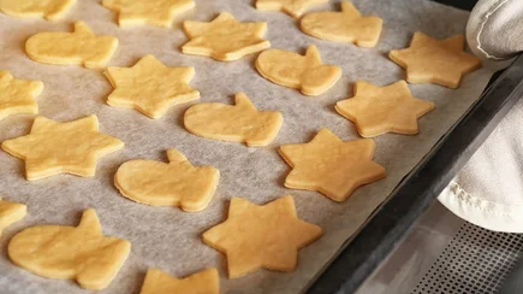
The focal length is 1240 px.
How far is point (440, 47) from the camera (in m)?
0.775
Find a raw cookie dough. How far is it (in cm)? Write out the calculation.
Location: (70, 252)
Edge pixels: (7, 246), (126, 257)
Size in pixels = √((126 − 7)² + (257 − 246)²) = 120 px
Real size ≈ 6.0 cm
Depth = focal length × real size / size in pixels = 1240 × 6.0 / 120 = 62.0 cm
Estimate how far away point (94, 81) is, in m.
0.741
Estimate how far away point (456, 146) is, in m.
0.628
